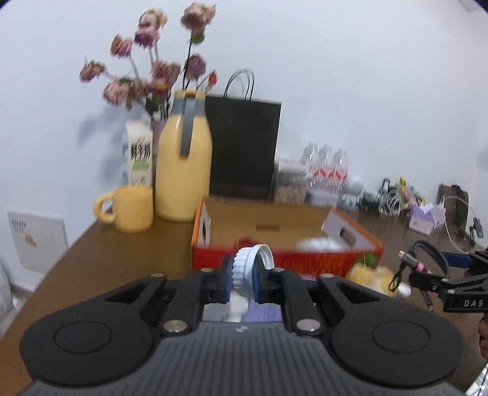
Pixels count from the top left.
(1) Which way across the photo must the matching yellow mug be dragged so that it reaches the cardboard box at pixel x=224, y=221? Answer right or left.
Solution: right
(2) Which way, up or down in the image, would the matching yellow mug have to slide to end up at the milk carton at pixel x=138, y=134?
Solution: up
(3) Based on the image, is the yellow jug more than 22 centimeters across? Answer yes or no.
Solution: no
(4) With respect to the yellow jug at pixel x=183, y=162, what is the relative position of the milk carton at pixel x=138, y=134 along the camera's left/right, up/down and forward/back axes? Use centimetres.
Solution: left 14.8 centimeters, then up 9.4 centimeters, then forward 4.6 centimeters
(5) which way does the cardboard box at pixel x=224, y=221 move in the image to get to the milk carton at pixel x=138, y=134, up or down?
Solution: up
